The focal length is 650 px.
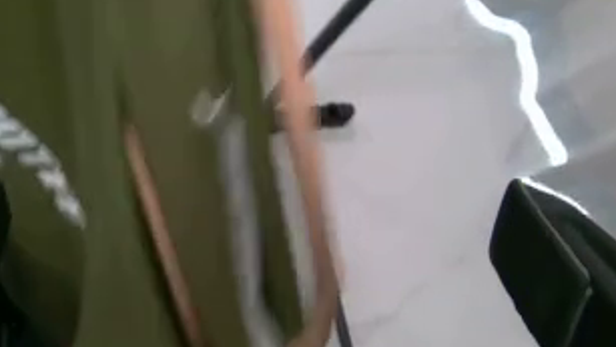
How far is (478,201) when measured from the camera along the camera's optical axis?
1362 millimetres

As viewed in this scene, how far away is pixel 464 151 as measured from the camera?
1.389 m

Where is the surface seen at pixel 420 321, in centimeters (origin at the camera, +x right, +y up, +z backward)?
(20.2, -27.5, -122.5)

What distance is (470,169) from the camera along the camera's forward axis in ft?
4.530

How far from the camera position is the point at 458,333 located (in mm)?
1248

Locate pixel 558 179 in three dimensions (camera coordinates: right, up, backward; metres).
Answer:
(0.497, -0.015, -1.403)

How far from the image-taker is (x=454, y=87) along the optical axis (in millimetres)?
1434

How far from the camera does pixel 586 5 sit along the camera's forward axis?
55.29 inches

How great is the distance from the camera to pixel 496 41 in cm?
151.6

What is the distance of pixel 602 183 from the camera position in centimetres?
135.7

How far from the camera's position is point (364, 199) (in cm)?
125.8
